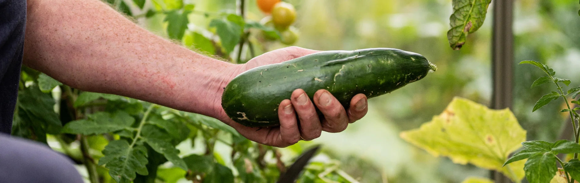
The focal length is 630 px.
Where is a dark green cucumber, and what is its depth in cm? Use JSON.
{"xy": [315, 76], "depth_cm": 66.0}
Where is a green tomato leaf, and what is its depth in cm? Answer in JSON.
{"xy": [99, 123], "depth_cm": 75.2}
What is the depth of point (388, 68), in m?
0.664
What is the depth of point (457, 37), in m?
0.643
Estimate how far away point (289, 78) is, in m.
0.659
